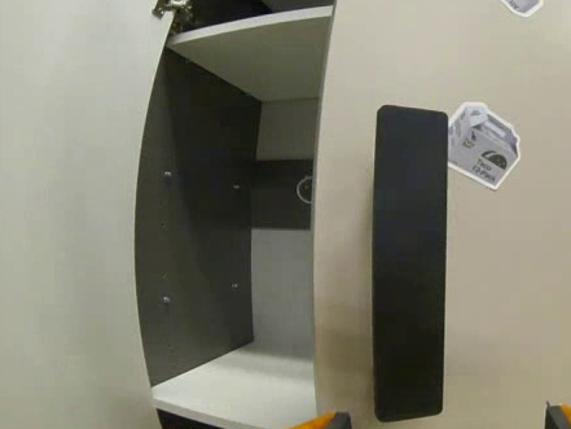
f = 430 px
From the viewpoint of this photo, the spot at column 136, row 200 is 0.431 metres away.
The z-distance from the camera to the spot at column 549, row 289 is 0.218 metres.
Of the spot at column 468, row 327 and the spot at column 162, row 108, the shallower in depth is the spot at column 468, row 327.
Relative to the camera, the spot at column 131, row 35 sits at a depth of 0.384 metres.
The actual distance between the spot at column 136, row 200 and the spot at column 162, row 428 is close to 0.286 metres.
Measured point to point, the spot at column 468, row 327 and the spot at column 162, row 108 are 0.404 metres apart.
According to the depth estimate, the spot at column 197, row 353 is 0.509 metres from the camera.
